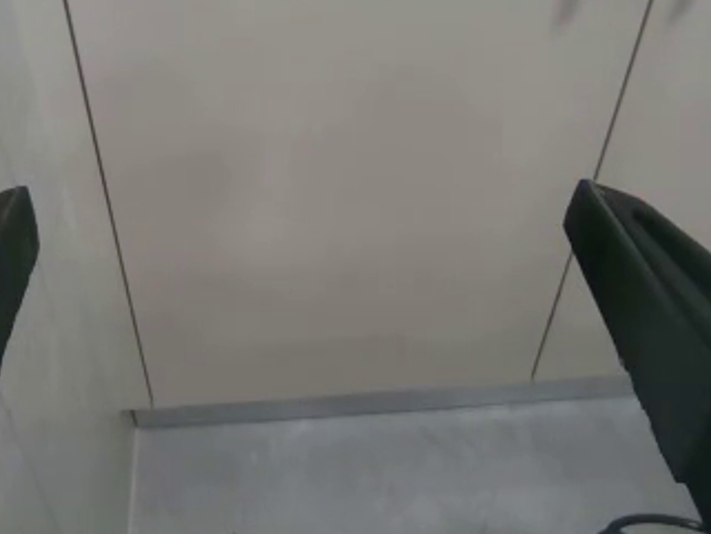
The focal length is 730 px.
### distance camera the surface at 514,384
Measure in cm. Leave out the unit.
79

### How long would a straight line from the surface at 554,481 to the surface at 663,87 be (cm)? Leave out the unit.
44

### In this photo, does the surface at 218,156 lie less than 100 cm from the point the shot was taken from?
Yes

